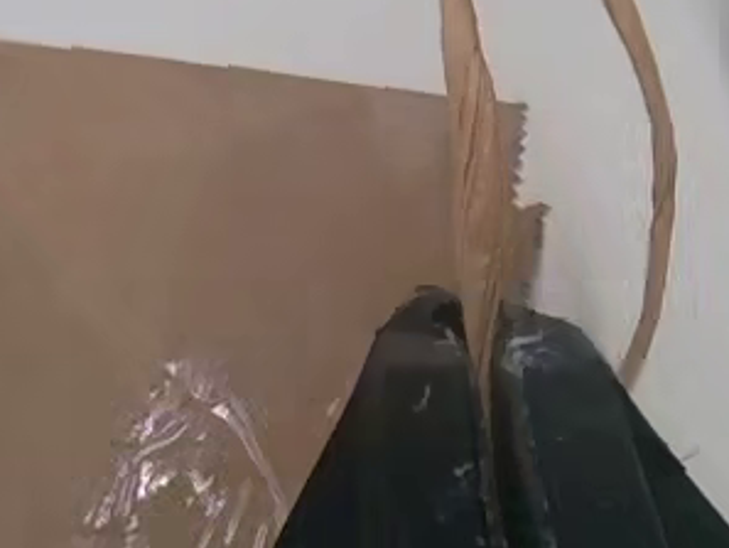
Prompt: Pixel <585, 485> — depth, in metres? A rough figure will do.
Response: 0.07

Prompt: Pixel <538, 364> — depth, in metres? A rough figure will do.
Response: 0.08

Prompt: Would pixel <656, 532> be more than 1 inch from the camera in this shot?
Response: Yes.

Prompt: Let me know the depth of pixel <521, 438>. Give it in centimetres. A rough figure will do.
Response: 7

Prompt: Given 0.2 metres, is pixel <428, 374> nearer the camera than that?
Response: Yes.

